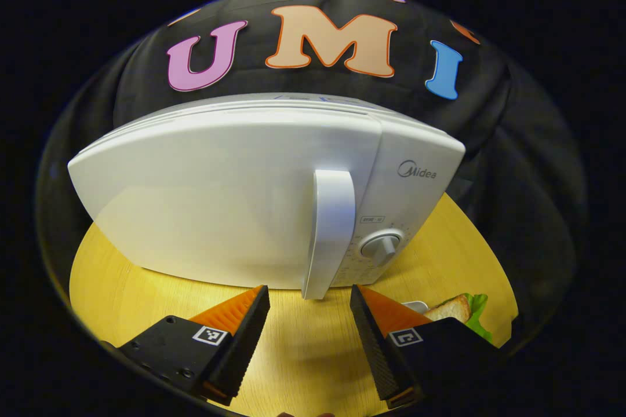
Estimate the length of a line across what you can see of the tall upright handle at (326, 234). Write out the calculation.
Real size ≈ 2.0 cm
Edge pixels: (313, 233), (351, 237)
Size in the image = √((351 − 313)² + (237 − 233)²) = 38 px
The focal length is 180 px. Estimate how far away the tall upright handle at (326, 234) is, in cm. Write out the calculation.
Depth = focal length × real size ÷ size in the image = 180 × 2.0 ÷ 38 = 9.5 cm
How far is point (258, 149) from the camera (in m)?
0.085
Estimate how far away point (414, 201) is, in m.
0.117
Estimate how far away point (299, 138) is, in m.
0.082
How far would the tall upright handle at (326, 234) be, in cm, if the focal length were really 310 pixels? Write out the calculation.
Depth = focal length × real size ÷ size in the image = 310 × 2.0 ÷ 38 = 16.3 cm
